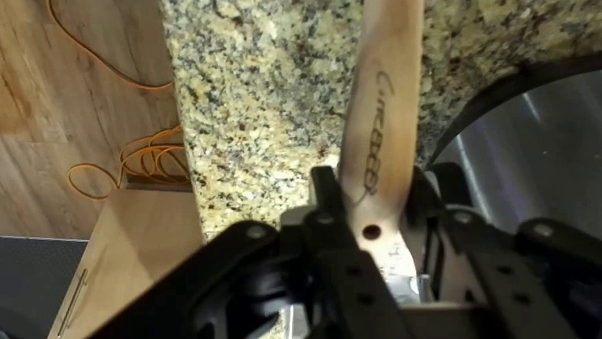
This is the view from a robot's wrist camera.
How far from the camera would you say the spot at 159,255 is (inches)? 58.6 in
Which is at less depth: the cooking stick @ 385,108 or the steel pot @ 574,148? the cooking stick
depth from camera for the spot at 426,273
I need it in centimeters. 14.2 cm
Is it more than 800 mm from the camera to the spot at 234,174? no
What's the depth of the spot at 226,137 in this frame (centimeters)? 42.1 cm
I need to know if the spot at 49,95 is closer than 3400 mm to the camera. yes
